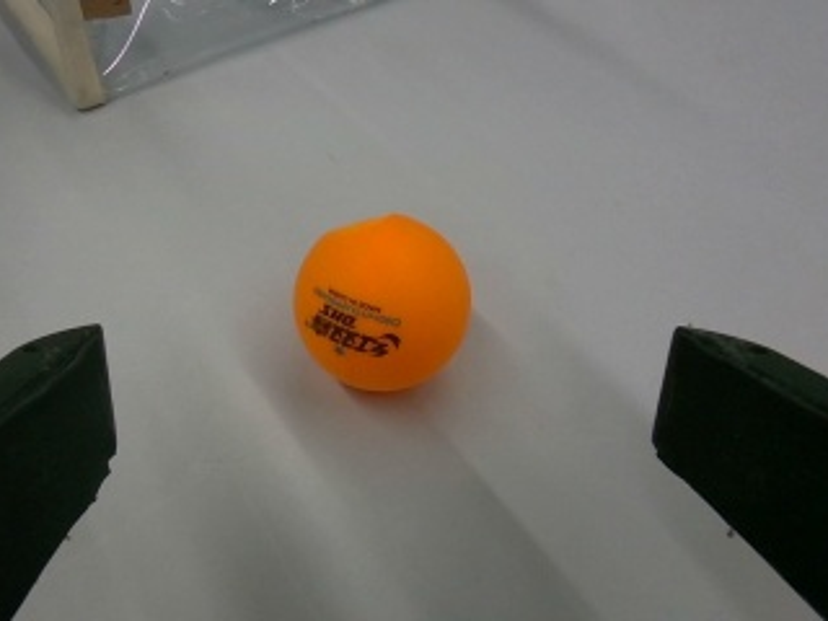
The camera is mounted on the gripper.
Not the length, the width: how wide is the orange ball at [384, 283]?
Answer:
My estimate is 3.6 cm.
